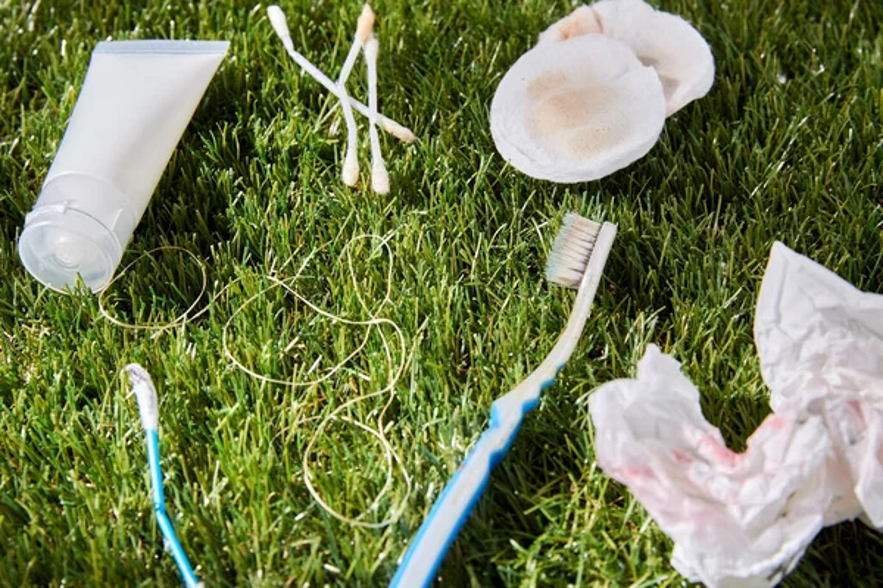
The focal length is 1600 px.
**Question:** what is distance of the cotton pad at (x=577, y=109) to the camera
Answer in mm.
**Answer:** 654mm

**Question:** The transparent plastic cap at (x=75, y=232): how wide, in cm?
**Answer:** 3.8cm

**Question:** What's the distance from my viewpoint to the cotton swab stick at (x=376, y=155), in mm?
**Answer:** 643mm

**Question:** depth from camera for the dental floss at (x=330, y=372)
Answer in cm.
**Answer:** 59.3cm

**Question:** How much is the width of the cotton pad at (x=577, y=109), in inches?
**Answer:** 2.2in

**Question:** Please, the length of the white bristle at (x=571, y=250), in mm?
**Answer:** 27mm

